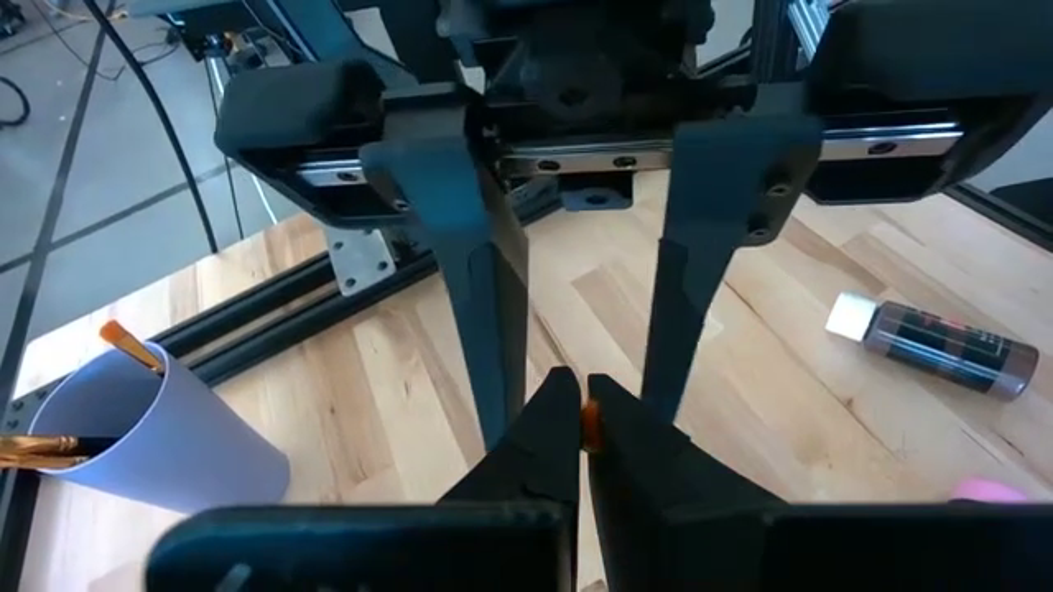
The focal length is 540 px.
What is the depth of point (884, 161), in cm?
14.5
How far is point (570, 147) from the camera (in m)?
0.14
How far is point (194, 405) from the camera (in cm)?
29.6
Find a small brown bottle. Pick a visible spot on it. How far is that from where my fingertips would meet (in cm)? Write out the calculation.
Where the fingertips would meet: at (580, 394), depth ≈ 11.0 cm
Small brown bottle: at (981, 360), depth ≈ 29.0 cm
Ahead = object depth - fingertip depth = 29.0 - 11.0 = 18.0 cm
Right of the fingertips ≈ 23.7 cm
Down from the fingertips ≈ 1.4 cm
Distance = √(ahead² + right² + down²) = √(18.0² + 23.7² + 1.4²) = 29.8 cm
